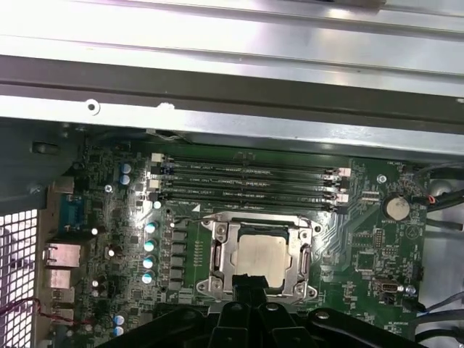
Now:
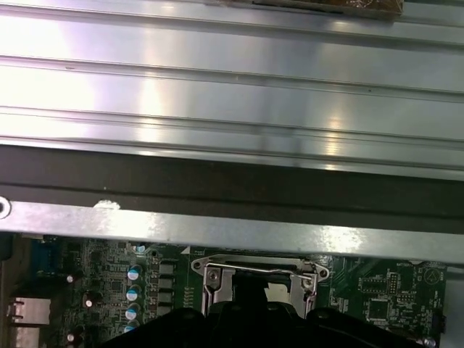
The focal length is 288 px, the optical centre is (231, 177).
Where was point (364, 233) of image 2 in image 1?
[341, 129]
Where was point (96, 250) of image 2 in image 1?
[117, 208]
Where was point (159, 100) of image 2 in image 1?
hidden
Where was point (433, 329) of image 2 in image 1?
[414, 278]
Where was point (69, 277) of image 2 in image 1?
[94, 229]
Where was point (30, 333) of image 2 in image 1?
[63, 274]
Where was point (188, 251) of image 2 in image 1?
[198, 209]
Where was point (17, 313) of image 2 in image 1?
[51, 257]
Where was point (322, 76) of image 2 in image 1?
[316, 57]
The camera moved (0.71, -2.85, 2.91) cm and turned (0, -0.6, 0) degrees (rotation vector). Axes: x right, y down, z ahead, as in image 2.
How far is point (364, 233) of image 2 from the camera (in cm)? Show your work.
Same point in image 1: (341, 129)
Lens distortion: small
Without the rotation = (341, 129) rotated by (0, 0.6, 0) degrees = (344, 129)
Disparity in y = 129 − 233 = -104 px
Pixels from centre = 129 − 177 = -48 px
Depth = (focal length × move down − pixels from centre × move ahead) ÷ disparity = (288 × (-2.85) − (-48) × 2.91) ÷ (-104) = (-820.8 − (-139.68)) ÷ (-104) = -681.12 ÷ (-104) = 6.5 cm
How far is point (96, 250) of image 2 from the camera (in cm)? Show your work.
Same point in image 1: (117, 208)
Lens distortion: small
Without the rotation = (117, 208) rotated by (0, 0.6, 0) degrees = (120, 208)
Disparity in y = 208 − 250 = -42 px
Pixels from centre = 208 − 177 = 31 px
Depth = (focal length × move down − pixels from centre × move ahead) ÷ disparity = (288 × (-2.85) − 31 × 2.91) ÷ (-42) = (-820.8 − 90.21) ÷ (-42) = -911.01 ÷ (-42) = 21.7 cm
